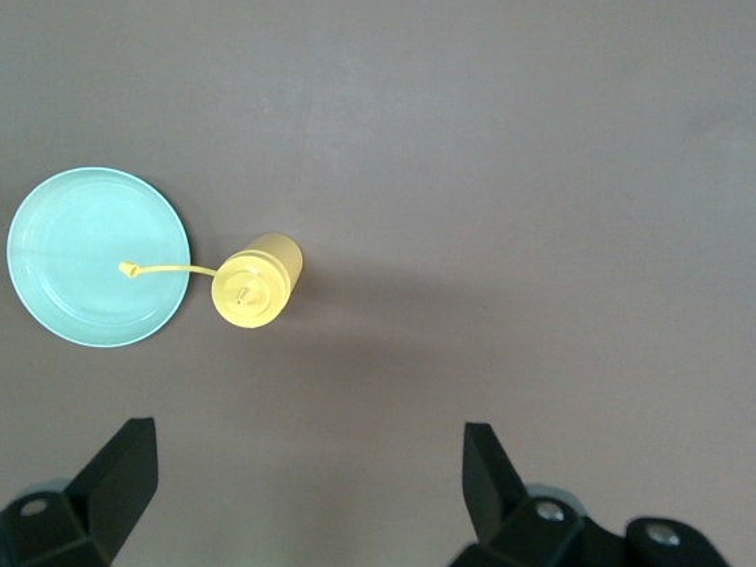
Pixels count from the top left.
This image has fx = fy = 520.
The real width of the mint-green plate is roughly 7.7 in.
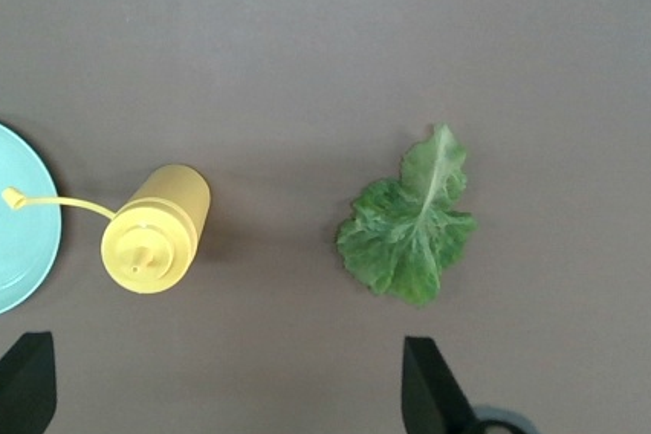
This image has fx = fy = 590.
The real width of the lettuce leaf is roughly 4.1 in.
